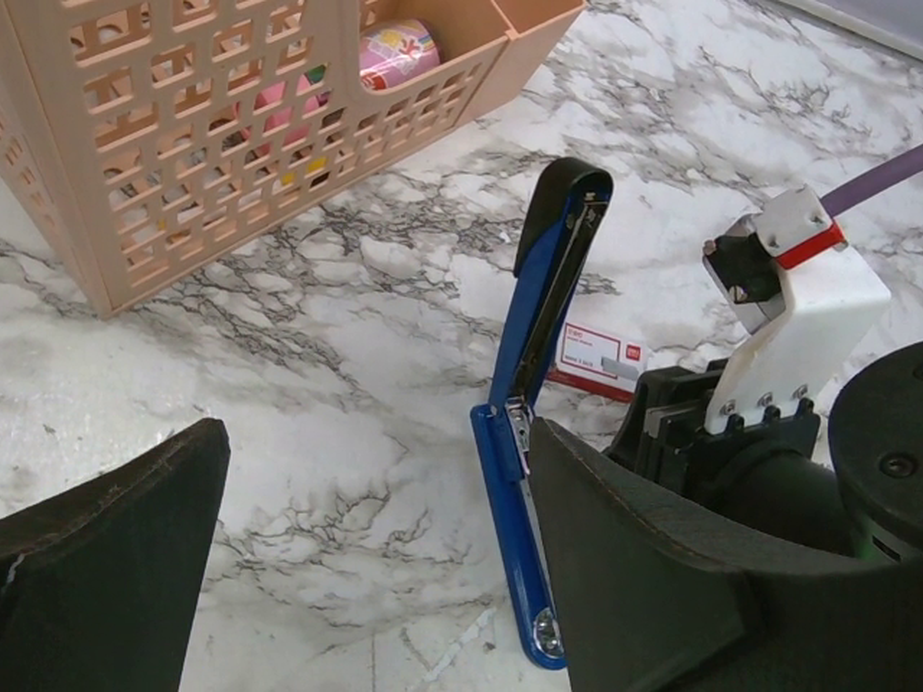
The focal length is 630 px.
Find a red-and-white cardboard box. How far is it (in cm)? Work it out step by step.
Location: (597, 366)
Endpoints: (589, 392), (608, 333)
Apparent span = sqrt((608 - 589)^2 + (392 - 333)^2) = 62 px
True span: about 4.0 cm
Distance from the camera = focal length * true span / apparent span = 630 * 4.0 / 62 = 40.6 cm
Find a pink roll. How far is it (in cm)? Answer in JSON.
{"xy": [398, 51], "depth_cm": 36.3}
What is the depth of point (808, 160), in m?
0.539
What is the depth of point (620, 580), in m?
0.088
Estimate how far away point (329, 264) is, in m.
0.370
